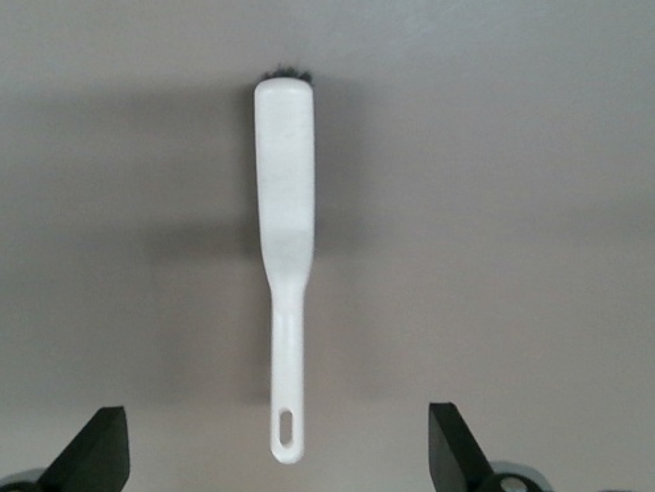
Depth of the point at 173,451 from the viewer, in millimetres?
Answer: Maybe 488 millimetres.
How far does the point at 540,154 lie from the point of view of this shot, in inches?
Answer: Its depth is about 15.2 inches.
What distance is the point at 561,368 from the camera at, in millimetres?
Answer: Its depth is about 458 millimetres.
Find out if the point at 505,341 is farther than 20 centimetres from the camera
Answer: yes
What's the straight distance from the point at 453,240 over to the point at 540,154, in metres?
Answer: Approximately 0.092 metres.
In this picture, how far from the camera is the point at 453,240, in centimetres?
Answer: The point at 453,240 sits about 41.3 centimetres away.
